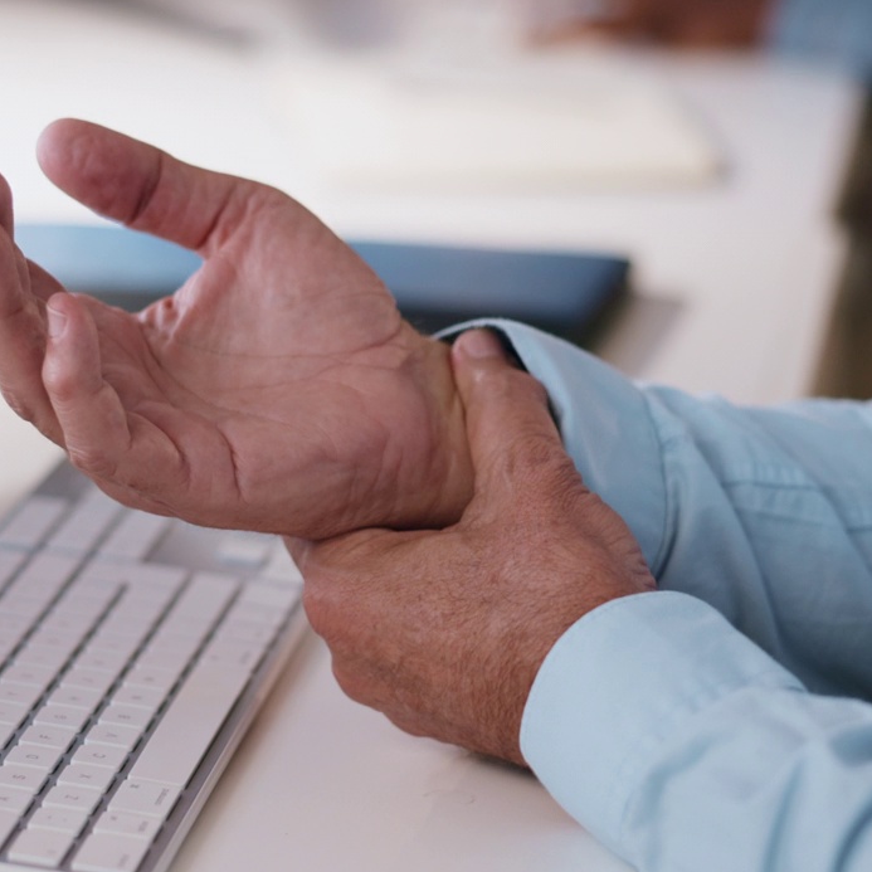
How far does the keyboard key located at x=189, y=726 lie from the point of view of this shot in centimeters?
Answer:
64.3
